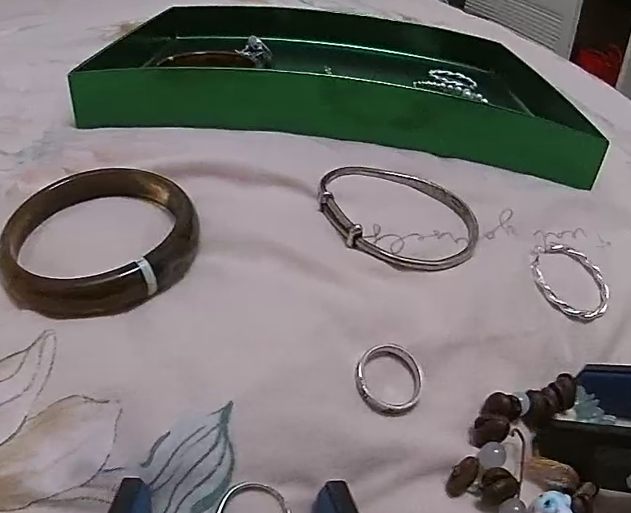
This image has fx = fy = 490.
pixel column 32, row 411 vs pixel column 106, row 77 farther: Pixel column 106, row 77.
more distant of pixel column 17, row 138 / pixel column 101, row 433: Pixel column 17, row 138.
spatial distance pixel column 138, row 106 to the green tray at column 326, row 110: 10 cm.
